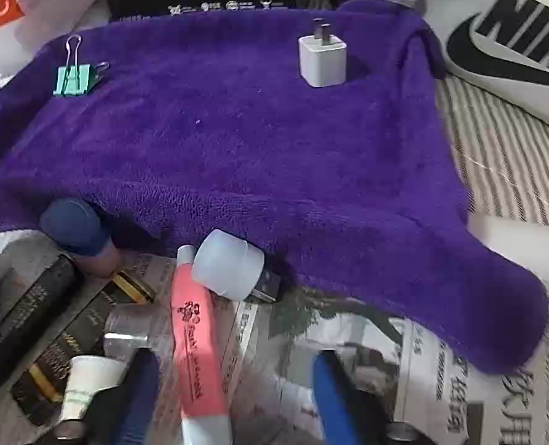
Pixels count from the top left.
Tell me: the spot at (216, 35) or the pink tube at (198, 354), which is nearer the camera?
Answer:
The pink tube at (198, 354).
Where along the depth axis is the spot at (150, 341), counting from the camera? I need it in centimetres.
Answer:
14.2 centimetres.
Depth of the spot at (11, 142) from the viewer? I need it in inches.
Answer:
9.7 inches.
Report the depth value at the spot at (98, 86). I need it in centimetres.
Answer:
28.0 centimetres.
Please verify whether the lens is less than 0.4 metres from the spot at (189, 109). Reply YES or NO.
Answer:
YES.
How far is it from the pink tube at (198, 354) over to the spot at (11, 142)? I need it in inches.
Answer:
9.7 inches.
